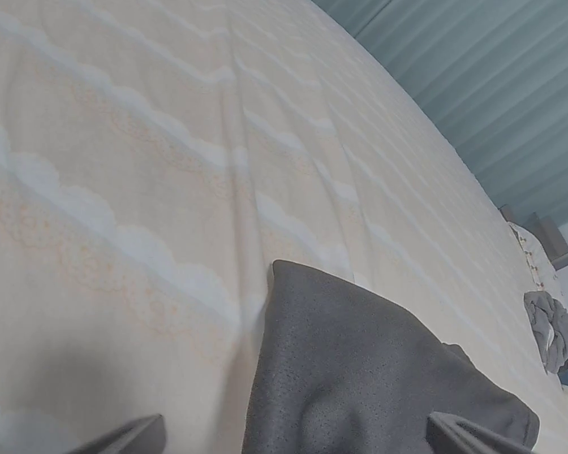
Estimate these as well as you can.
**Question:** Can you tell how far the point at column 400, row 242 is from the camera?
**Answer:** 267 millimetres

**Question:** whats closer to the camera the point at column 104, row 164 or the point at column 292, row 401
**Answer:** the point at column 292, row 401

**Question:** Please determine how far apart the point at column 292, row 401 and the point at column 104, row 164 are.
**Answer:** 123 millimetres

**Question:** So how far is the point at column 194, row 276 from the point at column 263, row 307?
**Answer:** 34 millimetres

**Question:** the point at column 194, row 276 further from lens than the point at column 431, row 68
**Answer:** no

